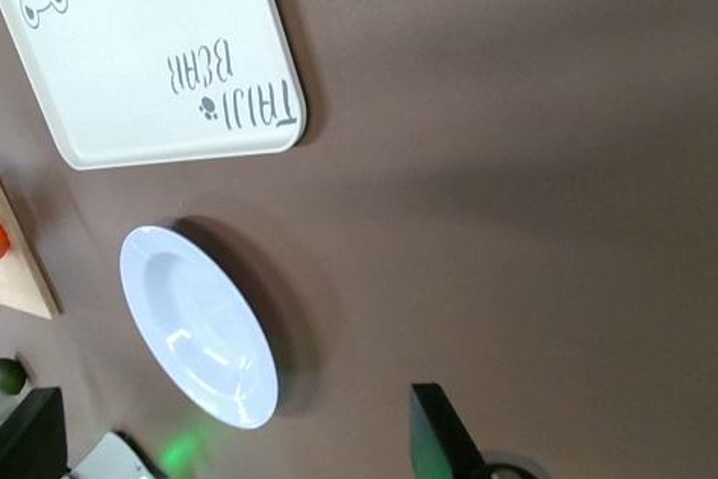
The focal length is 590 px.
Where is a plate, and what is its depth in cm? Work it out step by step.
Position in the image: (194, 320)
Opposite edges: (136, 228), (261, 425)
Span in the image = sqrt((261 - 136)^2 + (425 - 228)^2) = 233 px
Real span: about 21.7 cm
Depth = focal length * real span / span in the image = 590 * 21.7 / 233 = 54.9 cm
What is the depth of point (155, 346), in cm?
64.3
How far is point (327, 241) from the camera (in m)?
0.432
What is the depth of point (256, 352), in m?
0.511
